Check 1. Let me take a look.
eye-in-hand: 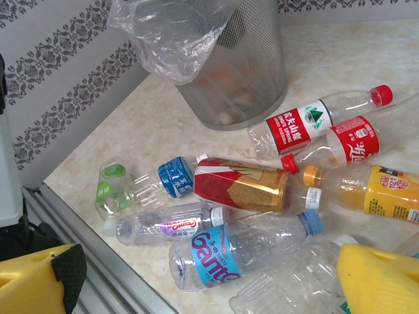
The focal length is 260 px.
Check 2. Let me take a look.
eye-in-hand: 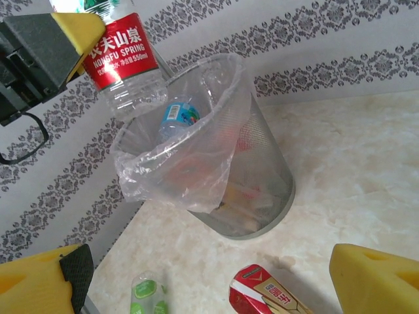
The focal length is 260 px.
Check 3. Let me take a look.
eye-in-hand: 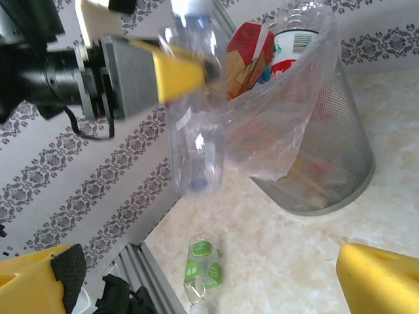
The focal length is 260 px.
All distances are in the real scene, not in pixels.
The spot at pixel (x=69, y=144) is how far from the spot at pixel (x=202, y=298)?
About 20.6 inches.

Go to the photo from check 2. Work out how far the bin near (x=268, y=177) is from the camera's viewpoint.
17.4 inches from the camera.

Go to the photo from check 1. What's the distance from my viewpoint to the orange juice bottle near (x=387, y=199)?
The camera is 11.3 inches from the orange juice bottle near (x=387, y=199).

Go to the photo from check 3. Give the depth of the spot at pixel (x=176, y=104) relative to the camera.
That's 8.7 inches.

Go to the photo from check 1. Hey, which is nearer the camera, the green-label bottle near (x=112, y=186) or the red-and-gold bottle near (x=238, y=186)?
The closer one is the red-and-gold bottle.

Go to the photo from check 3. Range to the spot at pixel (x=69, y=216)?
It's 28.6 inches away.

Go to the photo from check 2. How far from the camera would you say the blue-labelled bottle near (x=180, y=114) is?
Somewhere near 19.0 inches.

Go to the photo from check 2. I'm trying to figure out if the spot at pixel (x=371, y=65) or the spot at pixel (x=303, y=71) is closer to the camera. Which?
That would be the spot at pixel (x=371, y=65).

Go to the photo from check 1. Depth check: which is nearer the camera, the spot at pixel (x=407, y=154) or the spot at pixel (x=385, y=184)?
It looks like the spot at pixel (x=385, y=184) is nearer.

